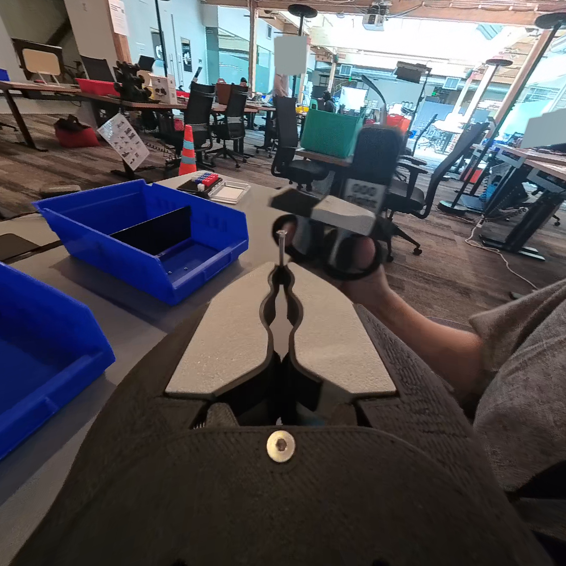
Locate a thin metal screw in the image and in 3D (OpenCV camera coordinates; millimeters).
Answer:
(281, 248), at (-2, -27, 191)

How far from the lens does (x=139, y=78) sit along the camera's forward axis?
229.3 centimetres

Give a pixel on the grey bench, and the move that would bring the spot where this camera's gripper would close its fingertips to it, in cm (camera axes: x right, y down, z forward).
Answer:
[144, 315], offset (-21.5, 6.0, 22.5)

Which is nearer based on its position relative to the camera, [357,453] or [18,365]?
[357,453]

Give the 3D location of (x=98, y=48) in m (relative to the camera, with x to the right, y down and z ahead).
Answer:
(-3.846, -4.890, 4.946)

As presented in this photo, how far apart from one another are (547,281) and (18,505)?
128.33 inches

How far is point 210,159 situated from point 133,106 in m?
1.850

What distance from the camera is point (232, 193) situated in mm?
832

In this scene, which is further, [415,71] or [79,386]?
[415,71]

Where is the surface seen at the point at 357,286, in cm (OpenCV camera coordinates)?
(8.5, 0.4, 26.9)

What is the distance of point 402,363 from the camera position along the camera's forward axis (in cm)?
7.1

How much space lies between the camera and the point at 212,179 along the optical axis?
82.2 centimetres

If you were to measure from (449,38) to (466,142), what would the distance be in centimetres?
561.0

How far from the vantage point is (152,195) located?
550mm

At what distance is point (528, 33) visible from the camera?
4486 mm

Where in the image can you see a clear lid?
(230, 192)

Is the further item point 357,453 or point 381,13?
point 381,13

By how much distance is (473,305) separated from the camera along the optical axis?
1.711 m

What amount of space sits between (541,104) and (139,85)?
6.444 meters

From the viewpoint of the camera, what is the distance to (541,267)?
7.751 feet
